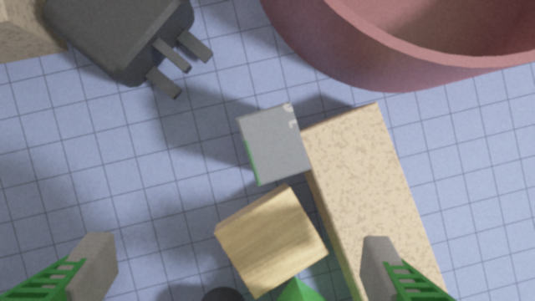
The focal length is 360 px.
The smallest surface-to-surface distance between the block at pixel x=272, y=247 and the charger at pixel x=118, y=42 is 6 centimeters.
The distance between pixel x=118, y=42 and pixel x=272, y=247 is 11 centimeters.
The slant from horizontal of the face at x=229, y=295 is 90°.
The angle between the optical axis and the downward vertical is 4°.
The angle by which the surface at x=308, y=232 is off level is 0°.
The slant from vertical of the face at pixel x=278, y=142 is 90°.
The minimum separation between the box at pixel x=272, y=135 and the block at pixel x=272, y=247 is 1 centimeter.
